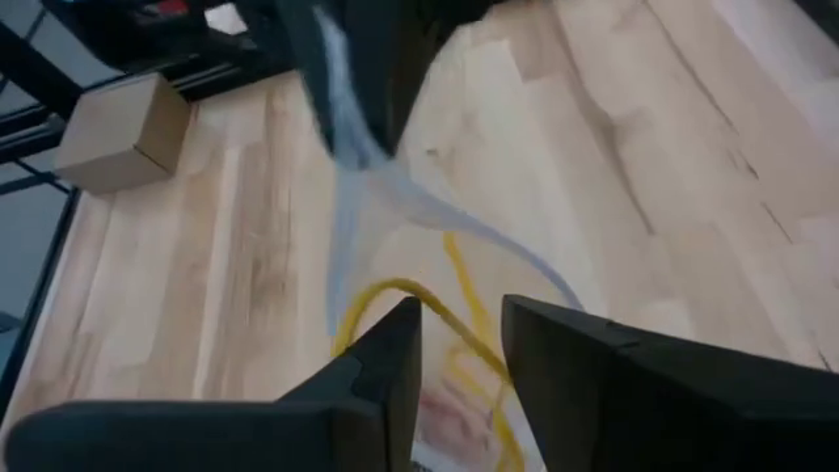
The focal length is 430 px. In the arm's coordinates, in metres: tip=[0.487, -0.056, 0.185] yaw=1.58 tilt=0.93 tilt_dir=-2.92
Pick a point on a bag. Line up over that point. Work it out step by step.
Bag: pixel (412, 247)
Going straight down, the gripper lands at: (518, 417)
Gap right in the picture ≈ -0.068 m
Gap up in the picture ≈ 0.126 m
Picture right, in the arm's axes = (cos(yaw), sin(yaw)) = (cos(1.58), sin(1.58)) = (-0.009, 1.000)
Picture up, in the arm's axes = (-sin(yaw), cos(yaw)) = (-1.000, -0.009)
Move = gap right * picture right + gap up * picture up = -0.068 * (-0.009, 1.000) + 0.126 * (-1.000, -0.009) = (-0.125, -0.069) m
New position = tip + move = (0.487, -0.056) + (-0.125, -0.069) = (0.362, -0.125) m
Length of the move = sqrt((-0.125)^2 + (-0.069)^2) = 0.143 m
Lined up already (within 0.02 m)? 0.143 >= 0.02, so no
